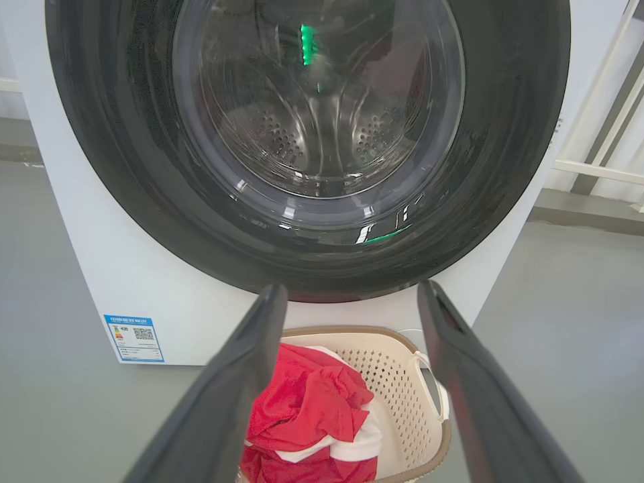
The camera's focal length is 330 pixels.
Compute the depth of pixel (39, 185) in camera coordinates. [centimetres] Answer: ~91.6 centimetres.
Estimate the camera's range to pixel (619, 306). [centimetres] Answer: ~79.5 centimetres.
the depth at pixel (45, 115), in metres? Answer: ~0.312 metres.
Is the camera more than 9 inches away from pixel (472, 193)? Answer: Yes.
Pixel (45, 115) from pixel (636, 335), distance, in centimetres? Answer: ~115.5 centimetres.
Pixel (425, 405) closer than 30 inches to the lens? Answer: Yes.
